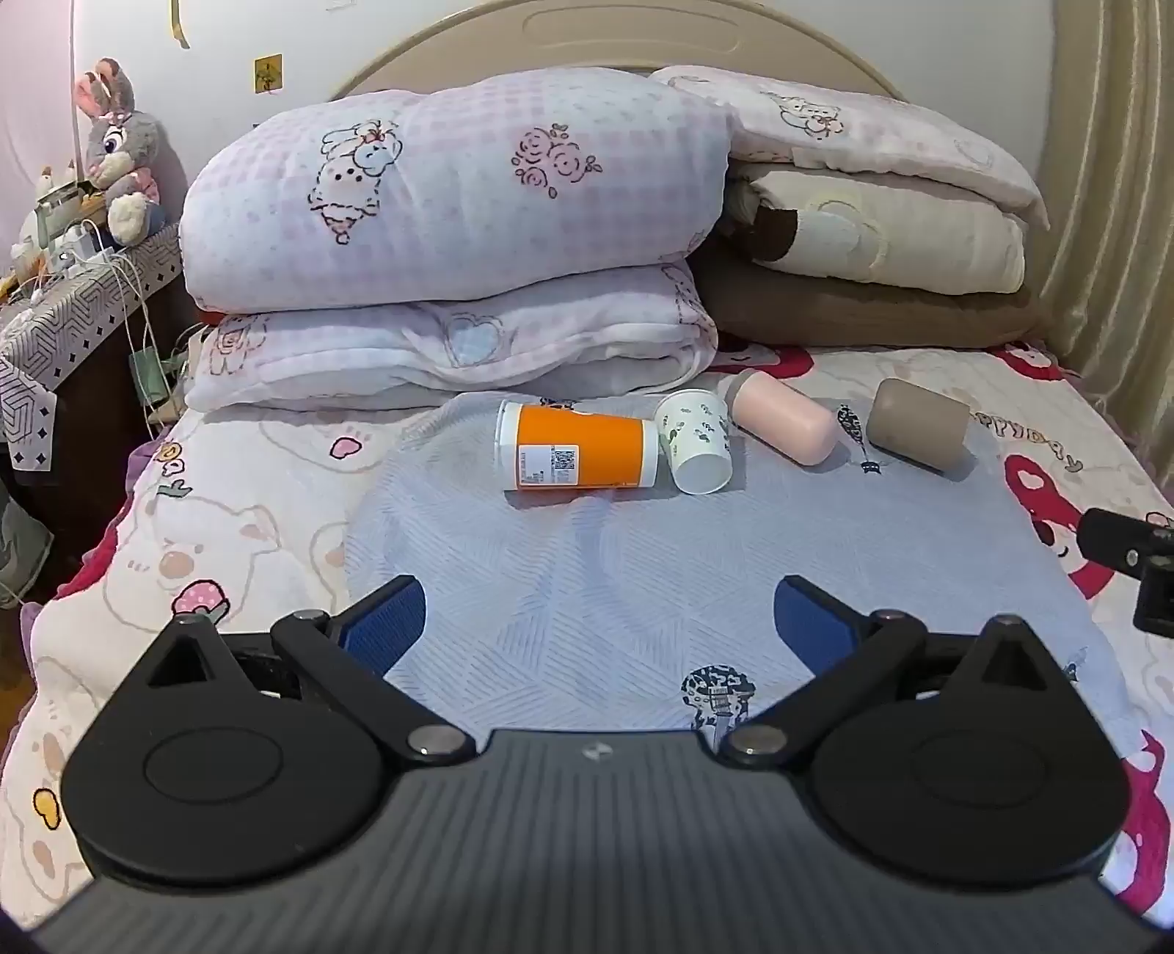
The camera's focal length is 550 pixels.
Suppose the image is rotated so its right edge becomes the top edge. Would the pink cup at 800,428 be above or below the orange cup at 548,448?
Above

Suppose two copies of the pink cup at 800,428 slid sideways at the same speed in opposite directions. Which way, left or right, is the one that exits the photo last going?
Left

